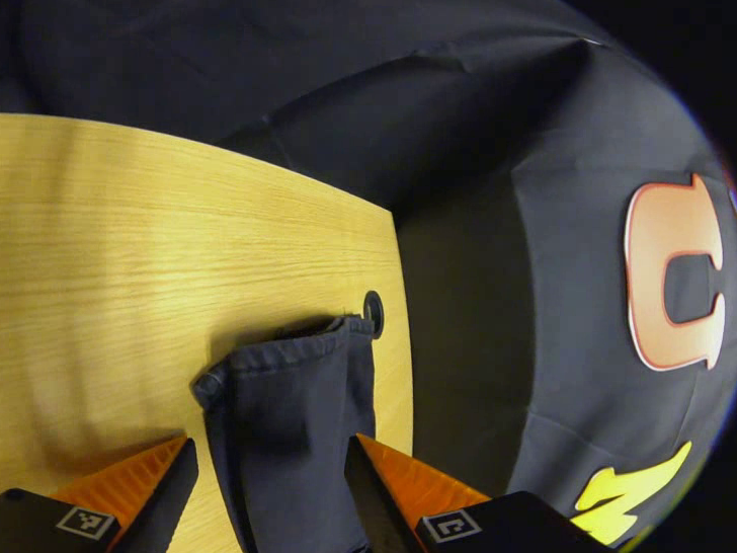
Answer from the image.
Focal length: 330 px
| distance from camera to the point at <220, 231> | 15.8 cm |
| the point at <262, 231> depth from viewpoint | 19.3 cm |
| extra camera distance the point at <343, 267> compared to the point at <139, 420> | 20.0 cm |
